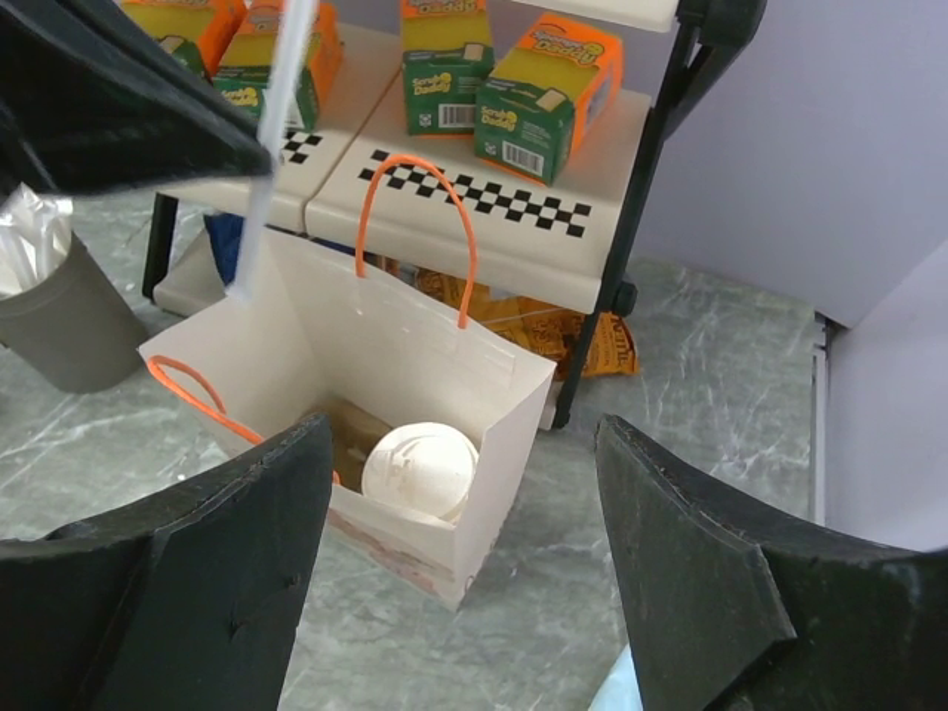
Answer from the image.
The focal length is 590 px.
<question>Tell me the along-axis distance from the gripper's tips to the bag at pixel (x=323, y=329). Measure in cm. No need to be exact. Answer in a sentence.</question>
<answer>The forward distance from the fingertips along the gripper's pointing direction to the bag at pixel (x=323, y=329) is 21 centimeters.</answer>
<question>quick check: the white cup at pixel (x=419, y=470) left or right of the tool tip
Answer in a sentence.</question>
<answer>To reach the white cup at pixel (x=419, y=470), the hand has to go left.</answer>
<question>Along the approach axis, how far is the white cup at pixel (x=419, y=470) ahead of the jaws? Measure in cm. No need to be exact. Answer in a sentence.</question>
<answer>The axial distance from the jaws to the white cup at pixel (x=419, y=470) is 13 centimeters.</answer>
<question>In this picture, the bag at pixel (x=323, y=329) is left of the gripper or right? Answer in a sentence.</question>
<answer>Compared with the jaws, the bag at pixel (x=323, y=329) is off to the left.</answer>
